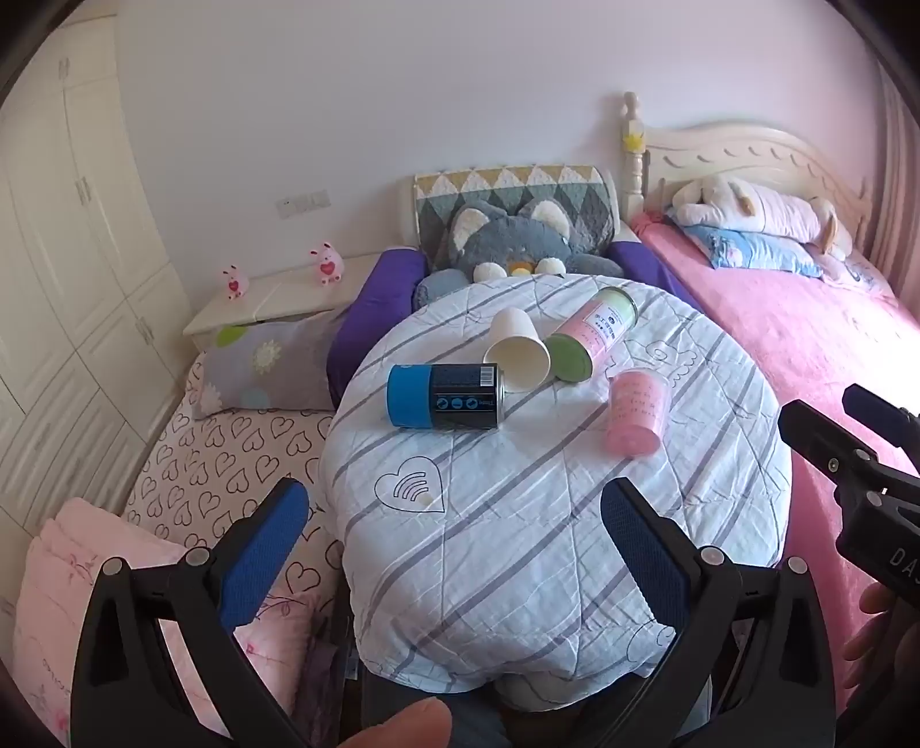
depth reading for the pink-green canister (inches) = 15
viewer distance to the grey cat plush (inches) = 40
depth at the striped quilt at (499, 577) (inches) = 10
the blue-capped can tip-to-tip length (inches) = 4
